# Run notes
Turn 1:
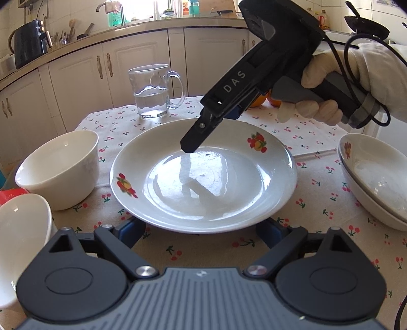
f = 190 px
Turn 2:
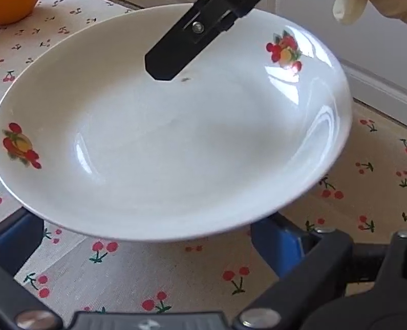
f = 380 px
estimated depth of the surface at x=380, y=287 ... 7 cm.
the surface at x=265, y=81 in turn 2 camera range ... 20 cm.
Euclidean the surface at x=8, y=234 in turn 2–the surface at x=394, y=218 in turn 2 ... 20 cm.
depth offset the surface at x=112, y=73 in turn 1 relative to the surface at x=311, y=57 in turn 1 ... 74 cm.
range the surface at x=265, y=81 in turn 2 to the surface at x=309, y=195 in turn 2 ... 7 cm.
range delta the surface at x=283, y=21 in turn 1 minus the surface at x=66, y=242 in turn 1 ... 4 cm.
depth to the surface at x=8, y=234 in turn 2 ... 11 cm.
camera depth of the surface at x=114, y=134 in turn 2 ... 20 cm.
